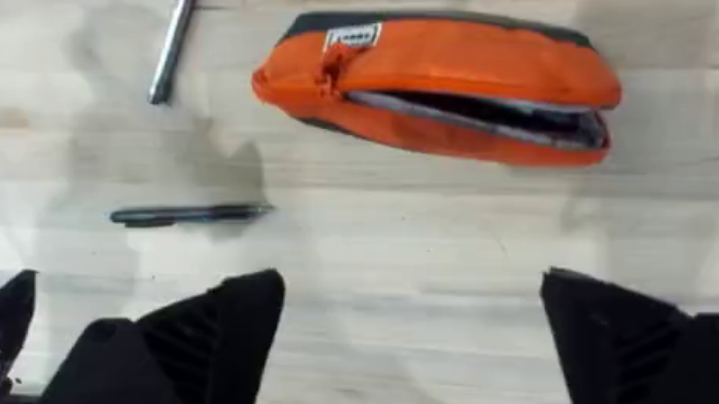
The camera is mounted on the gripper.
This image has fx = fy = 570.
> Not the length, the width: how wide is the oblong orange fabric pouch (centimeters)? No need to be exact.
Around 9 cm across.
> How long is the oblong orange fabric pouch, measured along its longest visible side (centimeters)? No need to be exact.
About 22 cm.
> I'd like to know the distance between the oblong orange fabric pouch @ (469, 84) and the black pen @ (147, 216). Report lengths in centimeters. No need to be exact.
Roughly 32 cm.
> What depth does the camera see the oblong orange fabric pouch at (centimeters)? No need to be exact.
I'd estimate 30 cm.
